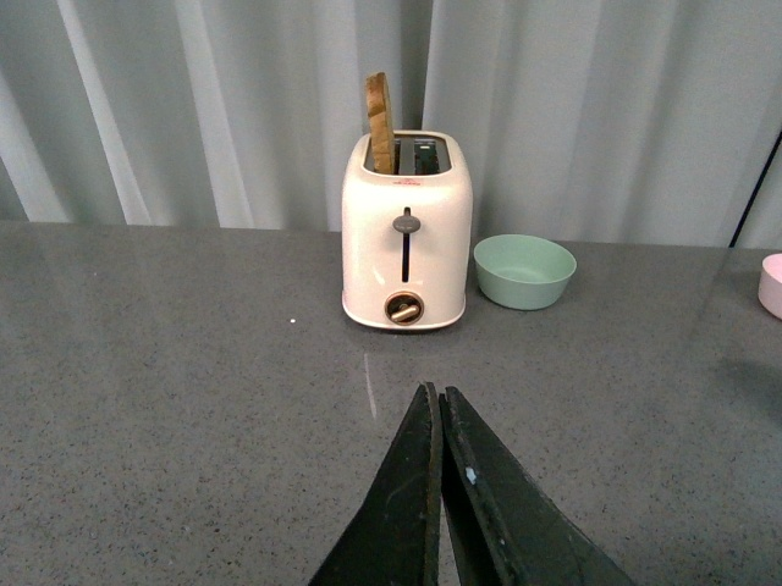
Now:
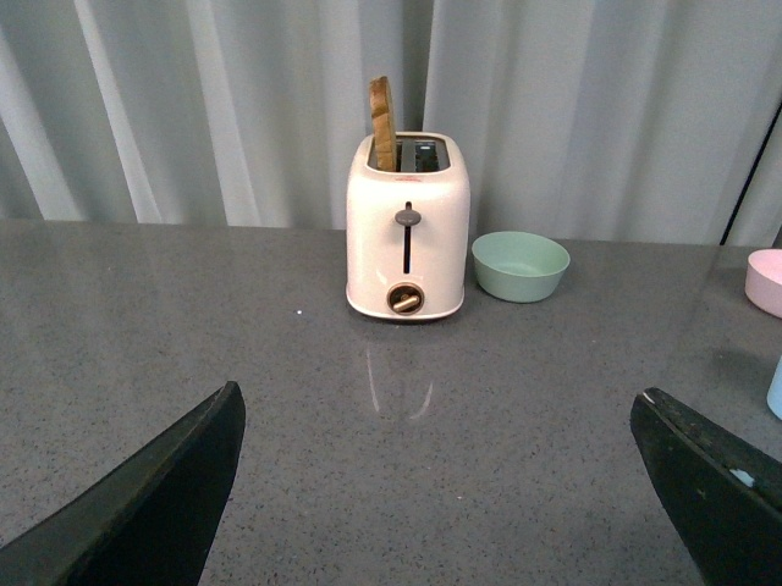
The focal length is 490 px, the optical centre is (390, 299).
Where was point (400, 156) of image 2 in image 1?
[398, 156]
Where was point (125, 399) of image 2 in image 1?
[107, 417]
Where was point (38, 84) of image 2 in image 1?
[19, 80]
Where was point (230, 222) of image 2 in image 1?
[222, 224]
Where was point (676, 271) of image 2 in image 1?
[685, 275]
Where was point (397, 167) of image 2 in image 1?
[395, 168]
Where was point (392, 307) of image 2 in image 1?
[390, 316]
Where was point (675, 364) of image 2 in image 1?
[687, 377]
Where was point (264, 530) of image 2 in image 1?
[252, 566]
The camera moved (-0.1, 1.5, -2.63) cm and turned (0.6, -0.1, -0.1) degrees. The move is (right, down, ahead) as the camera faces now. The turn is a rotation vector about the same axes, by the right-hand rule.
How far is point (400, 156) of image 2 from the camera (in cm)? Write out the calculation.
Match in image 1: (398, 156)
Lens distortion: small
Without the rotation = (398, 156) rotated by (-0.6, 0.1, 0.1) degrees = (399, 162)
Parallax in y = 162 - 156 = 6 px, too small to triangulate
Depth by eye ≈ 56.9 cm
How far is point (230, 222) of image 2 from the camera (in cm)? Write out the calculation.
Match in image 1: (222, 224)
Lens distortion: small
Without the rotation = (222, 224) rotated by (-0.6, 0.1, 0.1) degrees = (223, 229)
Parallax in x = 223 - 230 = -7 px, too small to triangulate
Depth by eye ≈ 79.2 cm
